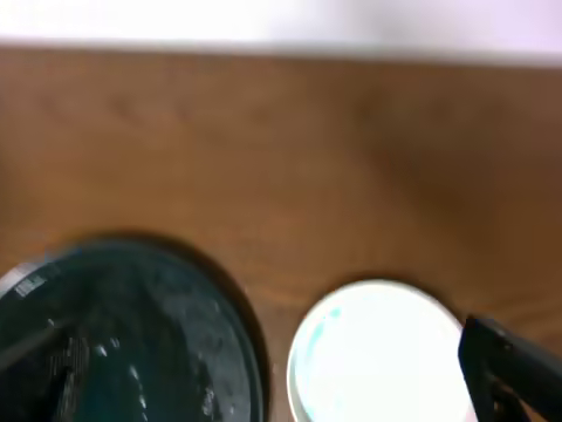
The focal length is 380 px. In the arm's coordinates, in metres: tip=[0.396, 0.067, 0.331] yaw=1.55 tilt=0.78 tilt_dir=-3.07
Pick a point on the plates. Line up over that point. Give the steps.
Plates: at (381, 351)
Spot straight below the gripper: (294, 347)
Gap right in the picture ≈ 0.091 m
Gap up in the picture ≈ -0.003 m
Picture right, in the arm's axes = (cos(yaw), sin(yaw)) = (cos(1.55), sin(1.55)) = (0.021, 1.000)
Picture up, in the arm's axes = (-sin(yaw), cos(yaw)) = (-1.000, 0.021)
Move = gap right · picture right + gap up · picture up = 0.091 · (0.021, 1.000) + (-0.003) · (-1.000, 0.021) = (0.005, 0.091) m
Target = tip + move = (0.396, 0.067) + (0.005, 0.091) = (0.401, 0.158) m
Distance to move = √(0.005² + 0.091²) = 0.091 m
Lined up to begin with (within 0.02 m)? 0.091 ≥ 0.02, so no
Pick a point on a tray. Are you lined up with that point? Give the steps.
Tray: at (117, 340)
Spot straight below the gripper: (294, 347)
Gap right in the picture ≈ -0.198 m
Gap up in the picture ≈ 0.004 m
Picture right, in the arm's axes = (cos(yaw), sin(yaw)) = (cos(1.55), sin(1.55)) = (0.021, 1.000)
Picture up, in the arm's axes = (-sin(yaw), cos(yaw)) = (-1.000, 0.021)
Move = gap right · picture right + gap up · picture up = -0.198 · (0.021, 1.000) + 0.004 · (-1.000, 0.021) = (-0.008, -0.198) m
Target = tip + move = (0.396, 0.067) + (-0.008, -0.198) = (0.388, -0.131) m
Distance to move = √((-0.008)² + (-0.198)²) = 0.198 m
Lined up (within 0.02 m)? 0.198 ≥ 0.02, so no
